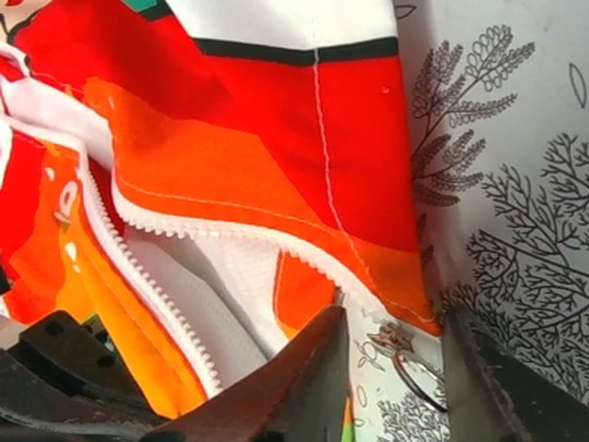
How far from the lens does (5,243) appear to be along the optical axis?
45.0 centimetres

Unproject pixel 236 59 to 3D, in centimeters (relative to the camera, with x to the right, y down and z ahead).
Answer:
(-1.4, -4.0, 16.7)

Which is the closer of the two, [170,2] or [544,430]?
[544,430]

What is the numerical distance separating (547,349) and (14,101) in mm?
338

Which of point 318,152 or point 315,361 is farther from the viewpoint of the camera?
point 318,152

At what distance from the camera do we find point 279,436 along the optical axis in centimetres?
7.5

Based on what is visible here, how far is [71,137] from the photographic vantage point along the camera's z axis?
0.32m

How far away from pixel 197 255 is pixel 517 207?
0.14 m

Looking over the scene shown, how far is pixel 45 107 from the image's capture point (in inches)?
13.28

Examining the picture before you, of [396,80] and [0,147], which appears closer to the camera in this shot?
[396,80]

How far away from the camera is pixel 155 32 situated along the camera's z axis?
204 mm

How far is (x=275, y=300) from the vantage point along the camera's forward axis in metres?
0.20

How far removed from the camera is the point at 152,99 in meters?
0.21

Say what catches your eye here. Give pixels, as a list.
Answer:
- zipper ring [418, 379]

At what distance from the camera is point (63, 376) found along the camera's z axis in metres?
0.29

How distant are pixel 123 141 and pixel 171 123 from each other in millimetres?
16

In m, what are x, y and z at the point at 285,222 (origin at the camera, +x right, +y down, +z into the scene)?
(-0.002, 0.000, 0.165)

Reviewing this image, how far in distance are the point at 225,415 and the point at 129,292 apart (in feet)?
0.53
